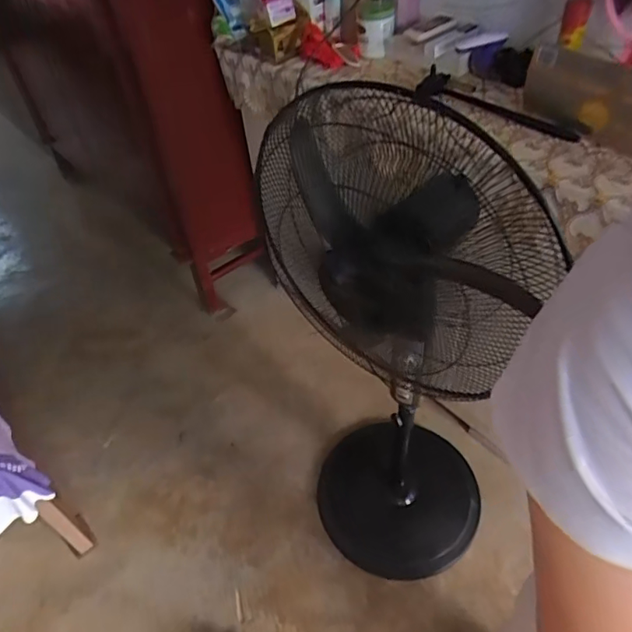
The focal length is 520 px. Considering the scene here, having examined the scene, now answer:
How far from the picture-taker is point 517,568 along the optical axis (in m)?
1.306

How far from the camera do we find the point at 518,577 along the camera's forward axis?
4.238 ft

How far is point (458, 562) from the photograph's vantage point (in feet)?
4.383

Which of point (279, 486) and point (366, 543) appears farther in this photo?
point (279, 486)

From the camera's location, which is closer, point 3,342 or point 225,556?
point 225,556

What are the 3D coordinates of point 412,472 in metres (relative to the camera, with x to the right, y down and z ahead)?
(0.259, 0.420, 1.402)

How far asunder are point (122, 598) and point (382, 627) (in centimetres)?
65.6

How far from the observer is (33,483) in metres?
1.130

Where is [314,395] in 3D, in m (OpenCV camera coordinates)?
(-0.004, 0.262, 1.731)

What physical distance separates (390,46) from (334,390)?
40.79 inches

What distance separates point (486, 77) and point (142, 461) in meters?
1.393

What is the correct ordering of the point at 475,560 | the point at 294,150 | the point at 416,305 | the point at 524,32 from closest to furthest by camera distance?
the point at 294,150
the point at 416,305
the point at 524,32
the point at 475,560

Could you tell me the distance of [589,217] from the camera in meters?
0.840

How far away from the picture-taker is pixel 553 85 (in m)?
0.945

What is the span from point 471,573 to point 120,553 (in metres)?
0.919

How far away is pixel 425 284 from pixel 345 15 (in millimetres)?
862

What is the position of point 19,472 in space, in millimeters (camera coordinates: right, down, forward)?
(-627, 332, 1103)

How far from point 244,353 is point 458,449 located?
743mm

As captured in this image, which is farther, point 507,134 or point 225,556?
point 225,556

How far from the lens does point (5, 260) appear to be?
235.4 centimetres

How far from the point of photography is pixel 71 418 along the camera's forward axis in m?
1.795

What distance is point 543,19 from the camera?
3.542 ft

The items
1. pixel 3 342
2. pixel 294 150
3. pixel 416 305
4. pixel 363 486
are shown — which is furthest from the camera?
pixel 3 342
